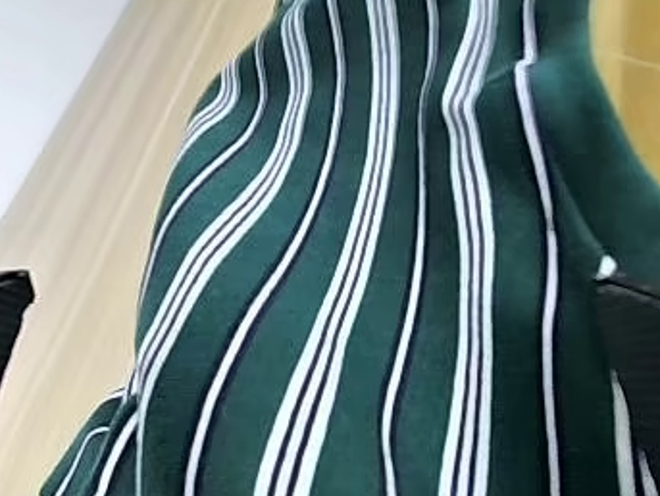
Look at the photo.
From the look of it, the spot at pixel (578, 85) is 0.156m from the camera.
The distance separating the spot at pixel (228, 464) and the spot at pixel (493, 477) is roughly 0.075m.
The estimated depth of the spot at pixel (493, 477) from the camera is 0.127m.
The spot at pixel (131, 175) lies at a distance from the spot at pixel (268, 191) of about 0.222m.
In this image, the depth of the spot at pixel (412, 200) is roughly 0.183m.
For the spot at pixel (8, 81) versus the spot at pixel (228, 464), closer to the camera is the spot at pixel (228, 464).
